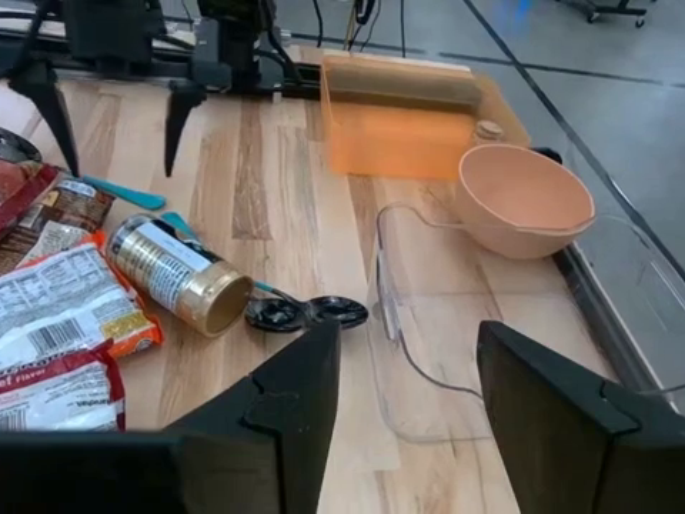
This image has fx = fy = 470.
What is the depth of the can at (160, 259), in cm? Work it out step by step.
True size ≈ 11.9 cm
Endpoints: (117, 229), (239, 314)
Apparent size = √((239 − 117)² + (314 − 229)²) = 149 px
Depth = focal length × true size ÷ apparent size = 470 × 11.9 ÷ 149 = 37.5 cm
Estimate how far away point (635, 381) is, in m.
0.419
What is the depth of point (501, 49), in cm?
324.6
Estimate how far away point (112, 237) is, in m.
0.374
